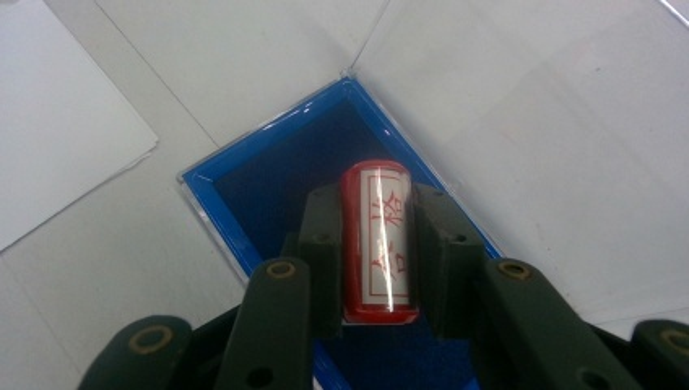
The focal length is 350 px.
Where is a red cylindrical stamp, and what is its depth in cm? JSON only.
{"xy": [376, 181], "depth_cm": 9.3}
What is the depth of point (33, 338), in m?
0.130
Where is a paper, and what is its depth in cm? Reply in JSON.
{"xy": [75, 134], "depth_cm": 15.3}
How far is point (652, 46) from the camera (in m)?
0.196
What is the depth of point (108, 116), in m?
0.156
